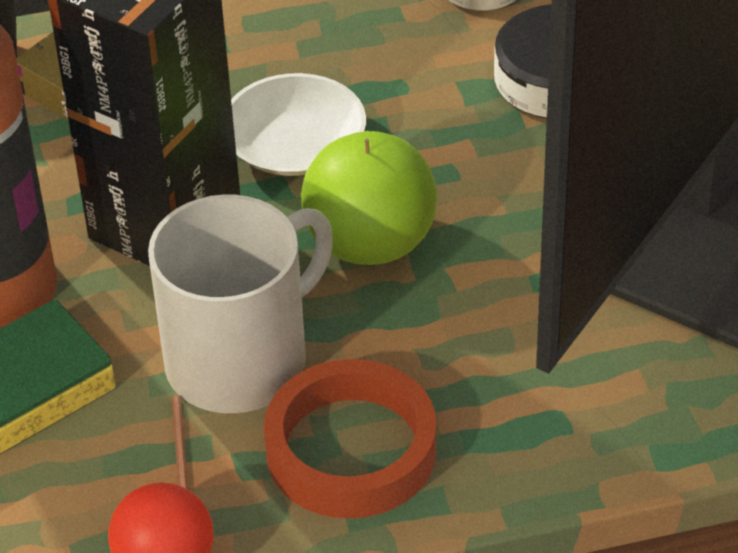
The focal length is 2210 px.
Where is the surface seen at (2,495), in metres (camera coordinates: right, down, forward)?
(-0.208, 0.125, 1.258)

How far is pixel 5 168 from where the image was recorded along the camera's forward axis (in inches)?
49.75

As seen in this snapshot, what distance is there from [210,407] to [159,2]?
9.34 inches

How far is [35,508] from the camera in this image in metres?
1.25

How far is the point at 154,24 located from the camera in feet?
4.05

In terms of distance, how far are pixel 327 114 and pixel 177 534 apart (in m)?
0.38

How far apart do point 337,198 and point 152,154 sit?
4.48 inches

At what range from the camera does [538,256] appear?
4.516ft

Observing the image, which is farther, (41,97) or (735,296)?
(41,97)

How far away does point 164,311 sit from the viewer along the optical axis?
1.26 meters

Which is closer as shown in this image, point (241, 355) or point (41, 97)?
point (241, 355)

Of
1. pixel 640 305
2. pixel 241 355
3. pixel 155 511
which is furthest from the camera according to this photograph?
pixel 640 305

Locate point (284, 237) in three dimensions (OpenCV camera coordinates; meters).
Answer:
(-0.049, -0.022, 1.279)

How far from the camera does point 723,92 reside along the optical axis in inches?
50.14

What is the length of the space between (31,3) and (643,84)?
960mm

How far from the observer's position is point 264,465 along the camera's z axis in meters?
1.27

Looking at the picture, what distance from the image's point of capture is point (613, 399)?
1295mm
